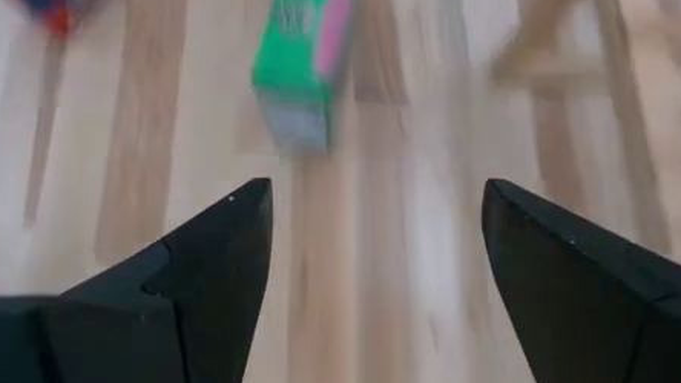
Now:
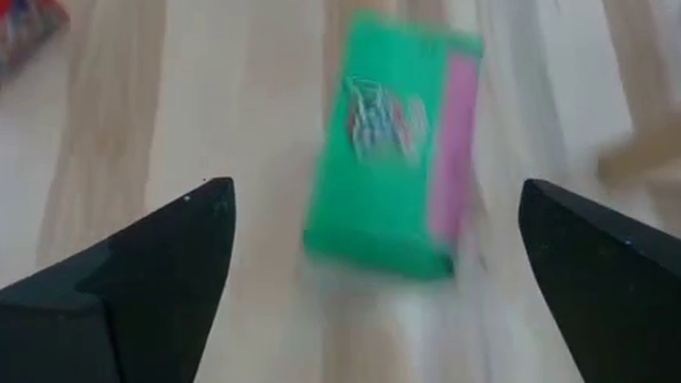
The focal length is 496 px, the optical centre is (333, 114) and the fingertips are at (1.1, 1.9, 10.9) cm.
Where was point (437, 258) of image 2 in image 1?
[321, 86]
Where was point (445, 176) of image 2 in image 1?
[327, 38]
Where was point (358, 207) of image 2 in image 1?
[276, 56]
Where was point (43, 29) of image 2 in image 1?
out of view
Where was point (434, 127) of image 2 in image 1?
[320, 14]
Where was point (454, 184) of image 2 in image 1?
[334, 44]
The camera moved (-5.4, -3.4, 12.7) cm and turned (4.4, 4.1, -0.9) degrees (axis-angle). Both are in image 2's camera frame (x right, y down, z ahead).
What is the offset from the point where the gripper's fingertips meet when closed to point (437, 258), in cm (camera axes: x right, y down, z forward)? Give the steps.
Match in image 1: (321, 86)
Lens distortion: small
Without the rotation = (321, 86) rotated by (-4.4, -4.1, 0.9) degrees = (286, 124)
Disparity in x = 286 - 437 = -151 px
Pixels from centre = 286 - 333 = -47 px
Depth = (focal length × move right - pixels from centre × move ahead) / disparity = (496 × (-5.4) - (-47) × 12.7) / (-151) = (-2678.4 - (-596.9)) / (-151) = -2081.5 / (-151) = 13.8 cm
Right of the camera = (x - centre x) × depth / focal length = (437 - 333) × 13.8 / 496 = 2.9 cm
Down from the camera = (y - centre y) × depth / focal length = (258 - 114) × 13.8 / 496 = 4.0 cm
From the fingertips = (right, down, depth) - fingertips = (2.9, 4.0, 13.8) - (1.1, 1.9, 10.9) = (1.8, 2.1, 2.9) cm
Between the fingers? no
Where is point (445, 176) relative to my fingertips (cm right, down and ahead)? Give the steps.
Match in image 1: (327, 38)
Lens distortion: small
Without the rotation = (327, 38) rotated by (-4.4, -4.1, 0.9) degrees = (292, 76)
Disparity in x = 292 - 445 = -153 px
Pixels from centre = 292 - 333 = -41 px
Depth = (focal length × move right - pixels from centre × move ahead) / disparity = (496 × (-5.4) - (-41) × 12.7) / (-153) = (-2678.4 - (-520.7)) / (-153) = -2157.7 / (-153) = 14.1 cm
Right of the camera = (x - centre x) × depth / focal length = (445 - 333) × 14.1 / 496 = 3.2 cm
Down from the camera = (y - centre y) × depth / focal length = (176 - 114) × 14.1 / 496 = 1.8 cm
From the fingertips = (right, down, depth) - fingertips = (3.2, 1.8, 14.1) - (1.1, 1.9, 10.9) = (2.1, -0.1, 3.2) cm
Between the fingers? no
